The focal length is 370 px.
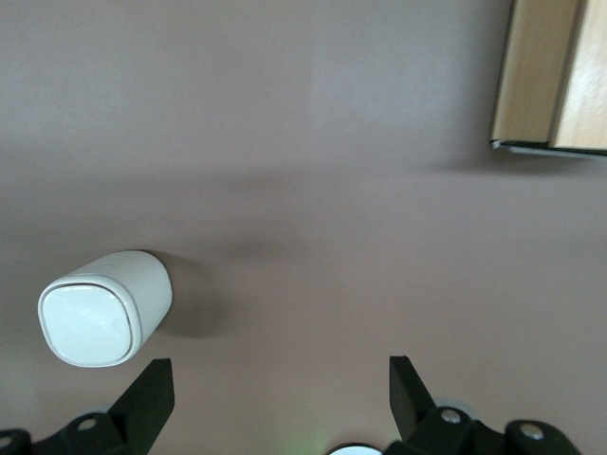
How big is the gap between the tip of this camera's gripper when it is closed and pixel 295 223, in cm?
41.5

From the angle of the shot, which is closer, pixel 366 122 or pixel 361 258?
pixel 366 122

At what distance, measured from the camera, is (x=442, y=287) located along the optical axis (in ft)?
1.898

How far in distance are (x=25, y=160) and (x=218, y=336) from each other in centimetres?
41.3

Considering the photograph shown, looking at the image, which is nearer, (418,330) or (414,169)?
(414,169)

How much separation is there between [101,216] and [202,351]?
0.921 feet

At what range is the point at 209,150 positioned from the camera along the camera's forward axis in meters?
0.543

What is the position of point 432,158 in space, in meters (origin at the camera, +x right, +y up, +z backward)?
(0.180, 0.101, -0.529)

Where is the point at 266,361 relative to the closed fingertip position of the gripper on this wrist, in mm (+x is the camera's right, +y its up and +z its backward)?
(-63, -178, -477)

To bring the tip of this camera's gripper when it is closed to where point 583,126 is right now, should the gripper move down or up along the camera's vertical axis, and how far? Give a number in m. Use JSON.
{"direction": "up", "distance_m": 0.155}

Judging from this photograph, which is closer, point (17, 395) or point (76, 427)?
point (76, 427)

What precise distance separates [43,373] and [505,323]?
2.688ft

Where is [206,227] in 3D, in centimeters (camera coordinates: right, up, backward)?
(-15.9, 0.2, -57.5)

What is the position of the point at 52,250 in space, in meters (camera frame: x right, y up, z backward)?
(-0.423, -0.037, -0.600)

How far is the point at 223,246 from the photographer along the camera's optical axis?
58.2cm

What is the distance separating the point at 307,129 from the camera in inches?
20.77

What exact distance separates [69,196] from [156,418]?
0.562 metres

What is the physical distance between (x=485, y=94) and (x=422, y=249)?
0.780 ft

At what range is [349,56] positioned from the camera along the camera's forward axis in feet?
1.637

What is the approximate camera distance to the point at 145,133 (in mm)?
542

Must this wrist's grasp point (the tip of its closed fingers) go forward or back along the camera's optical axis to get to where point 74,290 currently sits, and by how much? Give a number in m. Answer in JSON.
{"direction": "forward", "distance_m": 0.308}

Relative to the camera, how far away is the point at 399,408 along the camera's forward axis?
12.6 cm

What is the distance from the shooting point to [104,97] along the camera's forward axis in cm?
53.1

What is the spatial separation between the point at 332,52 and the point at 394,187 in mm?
208

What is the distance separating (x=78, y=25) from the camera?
50.8 centimetres

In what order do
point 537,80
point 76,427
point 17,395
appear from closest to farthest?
point 76,427
point 537,80
point 17,395

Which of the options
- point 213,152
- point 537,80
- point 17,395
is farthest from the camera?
point 17,395
